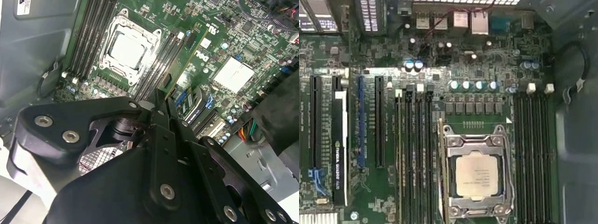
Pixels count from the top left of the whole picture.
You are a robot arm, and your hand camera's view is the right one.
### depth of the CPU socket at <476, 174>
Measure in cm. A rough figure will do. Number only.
31

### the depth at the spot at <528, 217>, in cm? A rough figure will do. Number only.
32

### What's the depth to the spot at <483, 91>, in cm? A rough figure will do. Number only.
33

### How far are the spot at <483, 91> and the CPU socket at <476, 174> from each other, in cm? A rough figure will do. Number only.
9

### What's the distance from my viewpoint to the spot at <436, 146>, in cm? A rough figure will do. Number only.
31

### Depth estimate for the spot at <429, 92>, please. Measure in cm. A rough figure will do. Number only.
30

